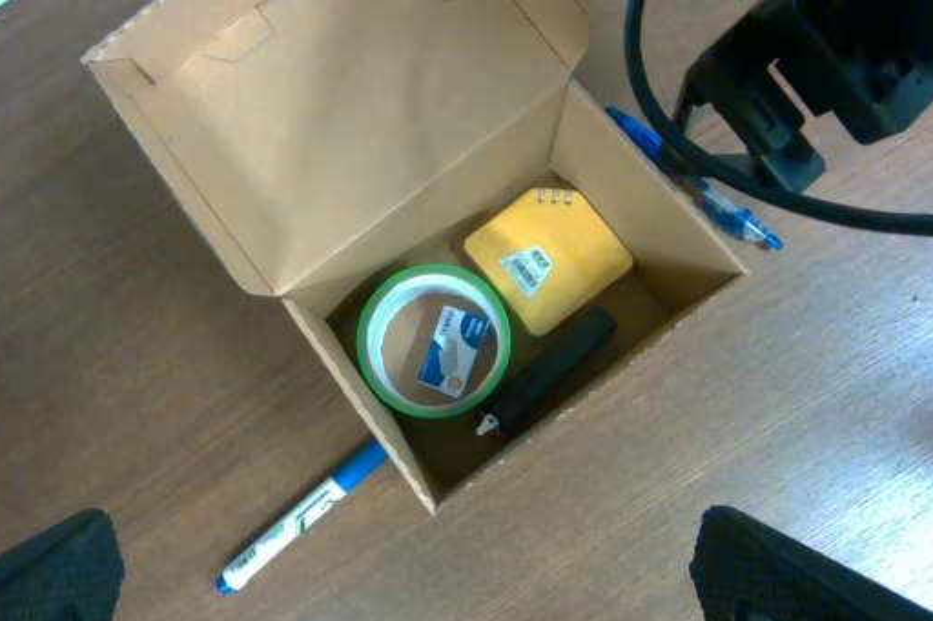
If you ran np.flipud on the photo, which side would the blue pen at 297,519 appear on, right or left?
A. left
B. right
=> A
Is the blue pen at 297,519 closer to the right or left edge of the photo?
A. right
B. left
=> B
